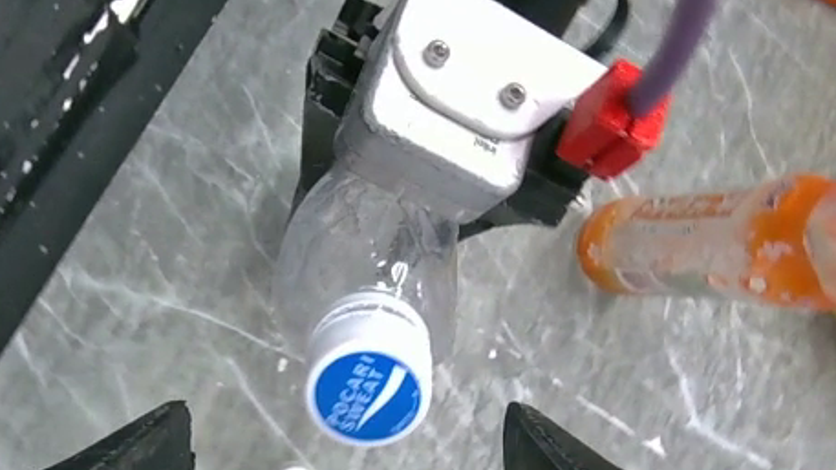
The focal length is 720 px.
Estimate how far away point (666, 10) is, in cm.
50.0
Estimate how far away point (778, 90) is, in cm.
54.5
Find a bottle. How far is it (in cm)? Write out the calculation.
Position in the image: (802, 244)
Edges: (755, 301), (765, 186)
Size in the image = √((765 − 755)² + (301 − 186)²) = 115 px
Real size ≈ 5.7 cm
Depth = focal length × real size / size in the image = 720 × 5.7 / 115 = 35.7 cm
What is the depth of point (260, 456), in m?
0.43
